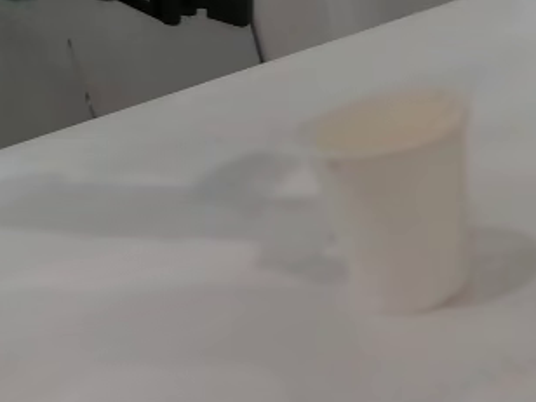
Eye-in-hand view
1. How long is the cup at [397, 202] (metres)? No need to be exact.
Approximately 0.09 m.
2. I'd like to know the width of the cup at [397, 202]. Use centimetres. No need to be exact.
Approximately 6 cm.
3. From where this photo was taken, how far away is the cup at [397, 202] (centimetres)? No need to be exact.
Approximately 42 cm.
